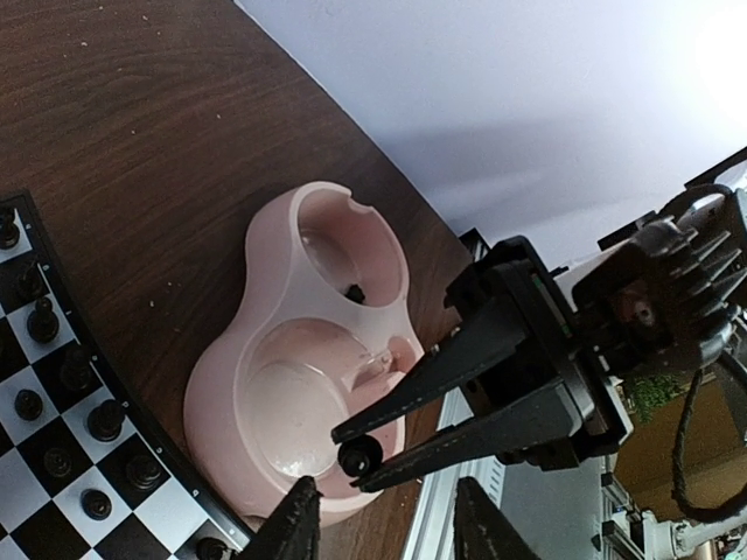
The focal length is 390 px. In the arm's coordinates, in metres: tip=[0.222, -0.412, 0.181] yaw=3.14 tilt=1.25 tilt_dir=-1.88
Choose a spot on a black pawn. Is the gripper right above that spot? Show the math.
Black pawn: pixel (42, 323)
Going straight down, the gripper lands at: (202, 514)
Error right in the picture ~ -0.119 m
Error up in the picture ~ 0.064 m
Picture right, in the arm's axes = (cos(yaw), sin(yaw)) = (cos(3.14), sin(3.14)) = (-1.000, 0.002)
Picture up, in the arm's axes = (-sin(yaw), cos(yaw)) = (-0.002, -1.000)
Move = error right * picture right + error up * picture up = -0.119 * (-1.000, 0.002) + 0.064 * (-0.002, -1.000) = (0.119, -0.064) m
New position = tip + move = (0.222, -0.412) + (0.119, -0.064) = (0.341, -0.476) m
Length of the move = sqrt(0.119**2 + (-0.064)**2) = 0.135 m
Lined up (within 0.02 m)? 0.135 >= 0.02, so no
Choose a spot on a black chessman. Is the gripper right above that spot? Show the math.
Black chessman: pixel (105, 422)
Going straight down, the gripper lands at: (202, 514)
Error right in the picture ~ -0.066 m
Error up in the picture ~ 0.030 m
Picture right, in the arm's axes = (cos(yaw), sin(yaw)) = (cos(3.14), sin(3.14)) = (-1.000, 0.002)
Picture up, in the arm's axes = (-sin(yaw), cos(yaw)) = (-0.002, -1.000)
Move = error right * picture right + error up * picture up = -0.066 * (-1.000, 0.002) + 0.030 * (-0.002, -1.000) = (0.066, -0.030) m
New position = tip + move = (0.222, -0.412) + (0.066, -0.030) = (0.288, -0.442) m
Length of the move = sqrt(0.066**2 + (-0.030)**2) = 0.072 m
Lined up (within 0.02 m)? 0.072 >= 0.02, so no
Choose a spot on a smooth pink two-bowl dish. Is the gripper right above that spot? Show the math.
Smooth pink two-bowl dish: pixel (305, 356)
Going straight down, the gripper lands at: (202, 514)
Error right in the picture ~ 0.053 m
Error up in the picture ~ 0.129 m
Picture right, in the arm's axes = (cos(yaw), sin(yaw)) = (cos(3.14), sin(3.14)) = (-1.000, 0.002)
Picture up, in the arm's axes = (-sin(yaw), cos(yaw)) = (-0.002, -1.000)
Move = error right * picture right + error up * picture up = 0.053 * (-1.000, 0.002) + 0.129 * (-0.002, -1.000) = (-0.053, -0.129) m
New position = tip + move = (0.222, -0.412) + (-0.053, -0.129) = (0.169, -0.541) m
Length of the move = sqrt((-0.053)**2 + (-0.129)**2) = 0.139 m
Lined up (within 0.02 m)? 0.139 >= 0.02, so no
